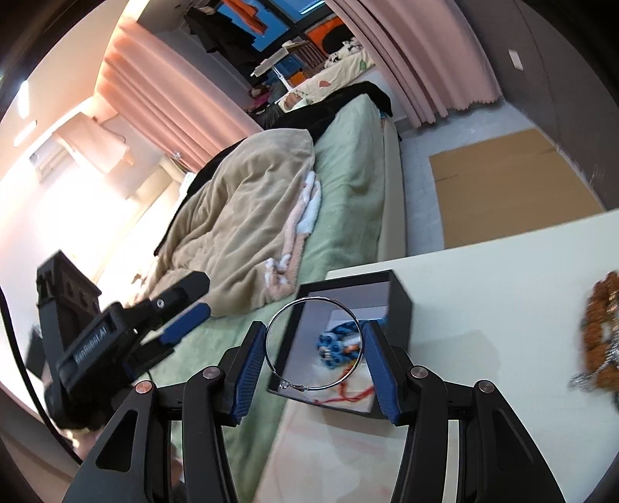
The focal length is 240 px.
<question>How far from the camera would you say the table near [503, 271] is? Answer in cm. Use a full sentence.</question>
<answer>The estimated depth of the table near [503, 271] from the camera is 16.8 cm.</answer>
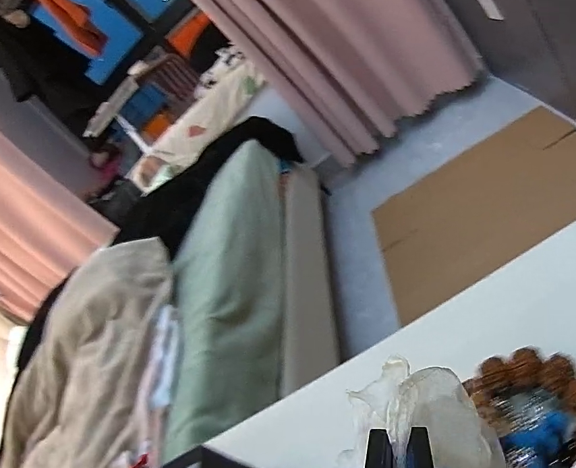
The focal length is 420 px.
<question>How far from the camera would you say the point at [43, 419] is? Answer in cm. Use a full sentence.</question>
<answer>The estimated depth of the point at [43, 419] from the camera is 74.8 cm.</answer>
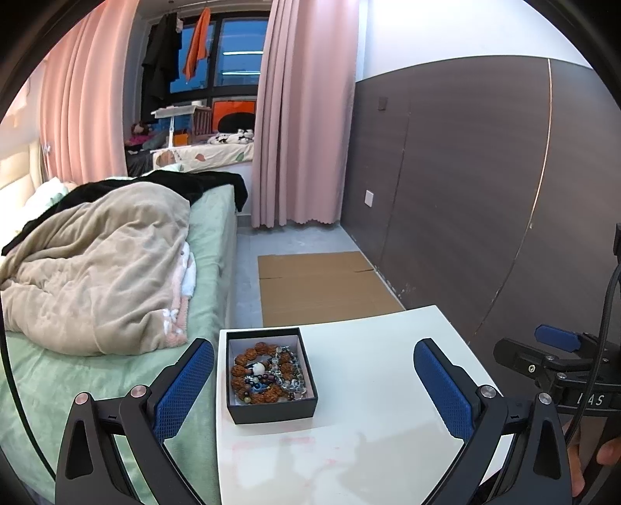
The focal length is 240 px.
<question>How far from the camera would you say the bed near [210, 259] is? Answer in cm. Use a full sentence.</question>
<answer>The estimated depth of the bed near [210, 259] from the camera is 59.7 cm.</answer>
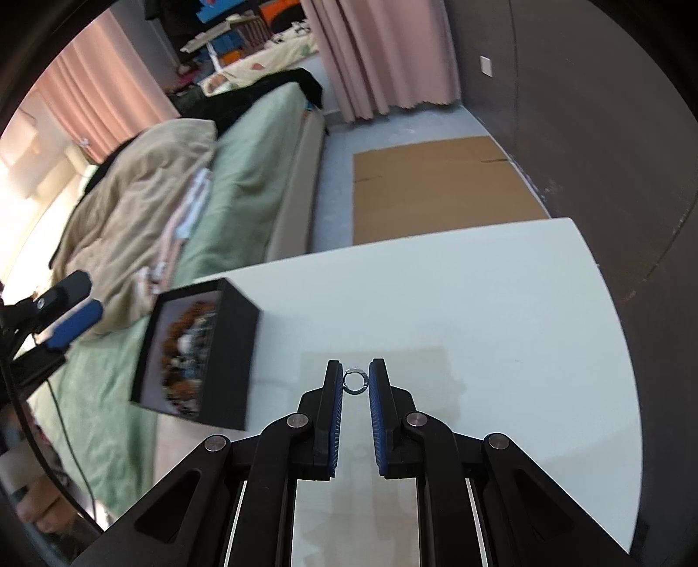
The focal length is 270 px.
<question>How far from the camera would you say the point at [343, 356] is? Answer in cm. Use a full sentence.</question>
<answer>The estimated depth of the point at [343, 356] from the camera is 20.3 cm.</answer>
